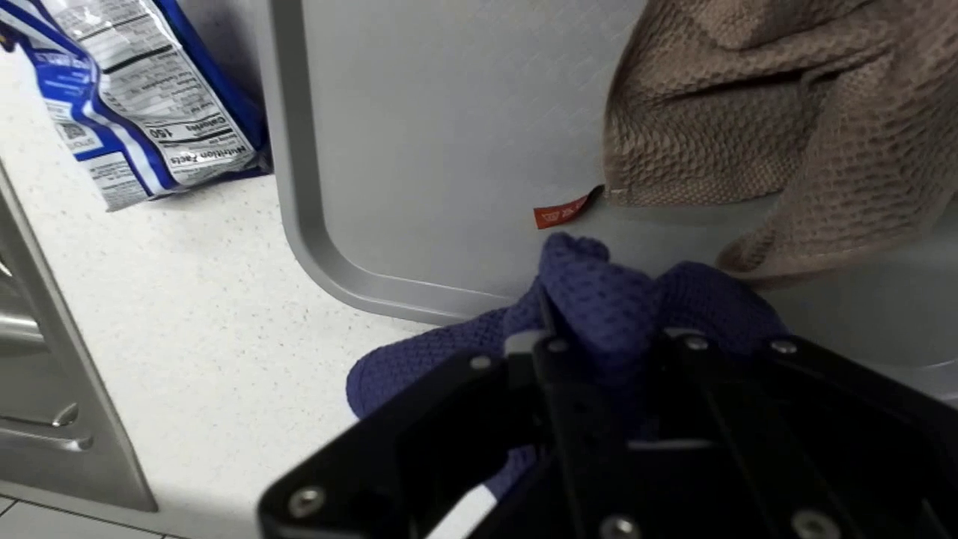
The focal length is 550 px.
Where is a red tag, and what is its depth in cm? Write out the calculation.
Position in the image: (561, 213)
Opposite edges: (535, 221), (598, 198)
Apparent size = √((598 − 535)² + (221 − 198)²) = 67 px
Physical size ≈ 3.7 cm
Distance = focal length × physical size / apparent size = 550 × 3.7 / 67 = 30.4 cm
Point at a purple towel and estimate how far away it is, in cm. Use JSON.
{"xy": [599, 299], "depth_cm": 13.9}
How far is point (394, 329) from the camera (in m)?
0.378
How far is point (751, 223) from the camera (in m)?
0.283
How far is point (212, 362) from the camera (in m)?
0.439
